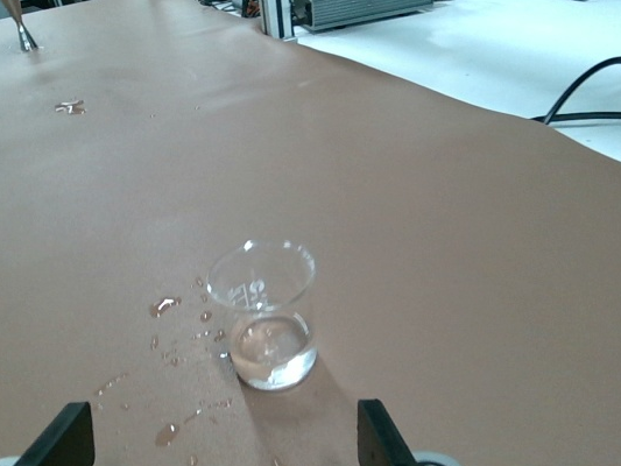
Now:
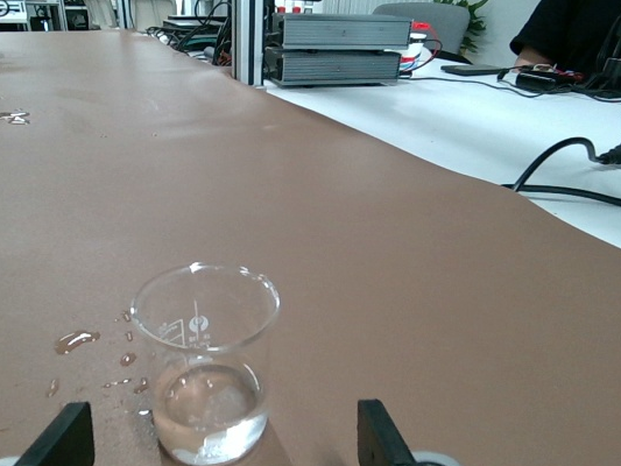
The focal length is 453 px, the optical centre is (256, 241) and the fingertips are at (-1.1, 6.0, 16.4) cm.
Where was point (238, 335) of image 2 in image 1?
[288, 293]
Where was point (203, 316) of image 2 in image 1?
[259, 280]
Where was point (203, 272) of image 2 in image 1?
[255, 248]
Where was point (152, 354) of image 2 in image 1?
[224, 312]
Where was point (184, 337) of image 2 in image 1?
[247, 297]
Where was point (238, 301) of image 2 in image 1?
[285, 267]
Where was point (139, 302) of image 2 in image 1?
[211, 278]
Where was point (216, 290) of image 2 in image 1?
[267, 261]
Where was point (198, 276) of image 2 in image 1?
[252, 252]
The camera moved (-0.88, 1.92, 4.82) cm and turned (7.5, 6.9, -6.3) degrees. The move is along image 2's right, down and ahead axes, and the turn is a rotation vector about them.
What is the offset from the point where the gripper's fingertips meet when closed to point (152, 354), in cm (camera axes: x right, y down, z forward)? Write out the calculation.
Same point in image 1: (224, 312)
Lens distortion: small, but the shift is too small to rely on once the turn is undone
Depth ≈ 21.6 cm
Right of the camera = (x - centre x) · depth / focal length = (152 - 256) · 21.6 / 453 = -5.0 cm
Down from the camera = (y - centre y) · depth / focal length = (354 - 241) · 21.6 / 453 = 5.4 cm
From the fingertips = (right, down, depth) - fingertips = (-5.0, 5.4, 21.6) - (-1.1, 6.0, 16.4) = (-3.9, -0.6, 5.2) cm
Is that point where the fingertips would close? no
